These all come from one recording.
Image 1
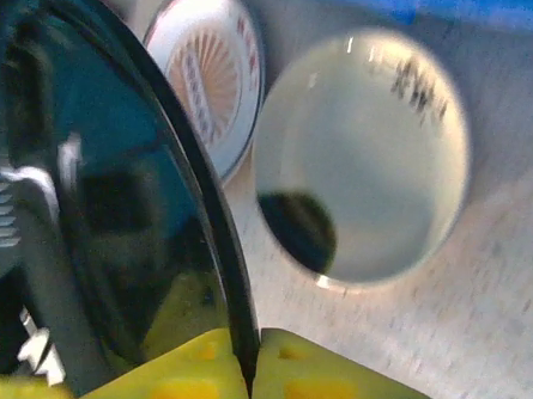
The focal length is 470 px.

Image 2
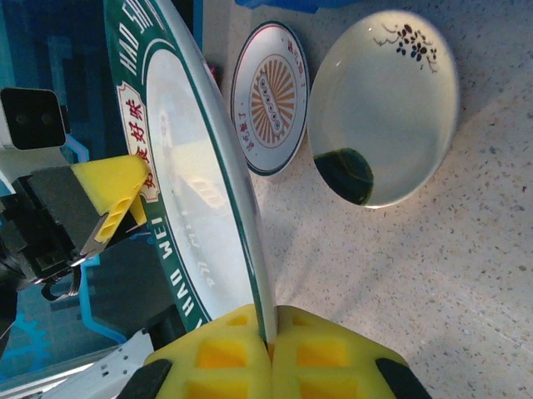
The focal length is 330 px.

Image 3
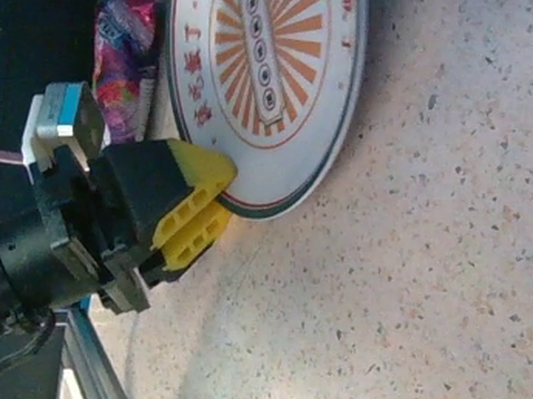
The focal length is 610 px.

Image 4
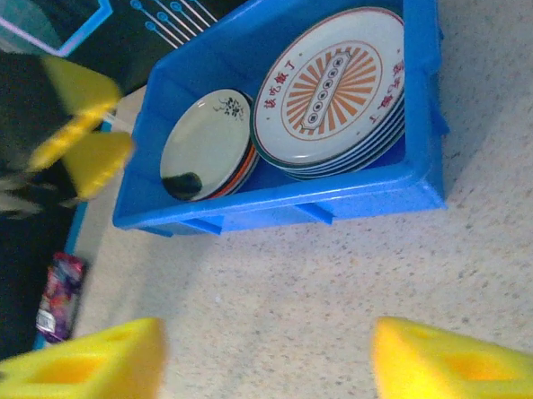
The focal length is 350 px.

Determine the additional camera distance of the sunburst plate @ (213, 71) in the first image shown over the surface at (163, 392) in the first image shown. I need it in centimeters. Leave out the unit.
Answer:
31.0
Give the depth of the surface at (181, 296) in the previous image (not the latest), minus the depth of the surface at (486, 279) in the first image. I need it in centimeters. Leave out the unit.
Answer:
17.3
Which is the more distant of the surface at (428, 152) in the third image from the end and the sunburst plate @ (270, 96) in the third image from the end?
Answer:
sunburst plate @ (270, 96) in the third image from the end
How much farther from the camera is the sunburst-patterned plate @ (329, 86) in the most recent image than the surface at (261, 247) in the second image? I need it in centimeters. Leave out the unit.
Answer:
28.0
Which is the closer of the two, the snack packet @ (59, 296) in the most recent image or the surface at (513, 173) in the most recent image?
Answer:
surface at (513, 173) in the most recent image
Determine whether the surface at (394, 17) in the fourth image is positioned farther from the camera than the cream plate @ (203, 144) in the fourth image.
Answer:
nope
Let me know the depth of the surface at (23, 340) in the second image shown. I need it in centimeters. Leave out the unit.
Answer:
66.2
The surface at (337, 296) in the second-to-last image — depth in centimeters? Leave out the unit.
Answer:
26.4
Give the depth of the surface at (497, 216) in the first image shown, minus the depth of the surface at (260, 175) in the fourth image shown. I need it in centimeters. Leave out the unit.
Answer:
-17.8
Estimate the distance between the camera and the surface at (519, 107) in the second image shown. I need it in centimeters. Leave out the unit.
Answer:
18.9
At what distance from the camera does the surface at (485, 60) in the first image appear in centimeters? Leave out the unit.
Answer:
23.8
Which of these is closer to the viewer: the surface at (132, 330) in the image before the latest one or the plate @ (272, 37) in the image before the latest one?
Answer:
plate @ (272, 37) in the image before the latest one
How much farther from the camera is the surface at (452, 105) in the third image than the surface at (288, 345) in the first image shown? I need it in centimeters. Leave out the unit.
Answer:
13.4
